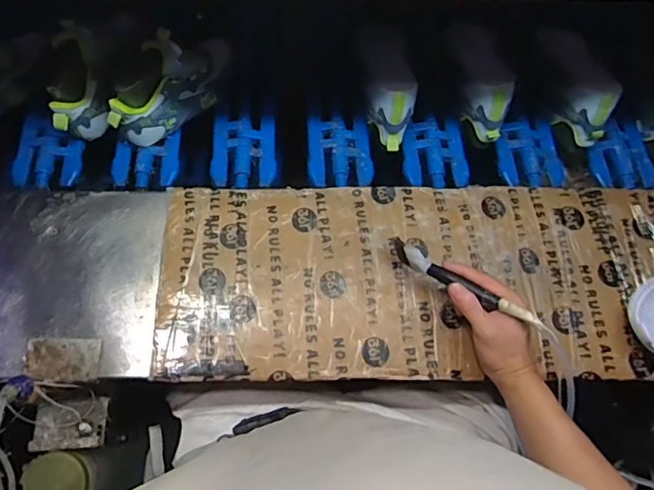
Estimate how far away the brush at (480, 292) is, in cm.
58.7
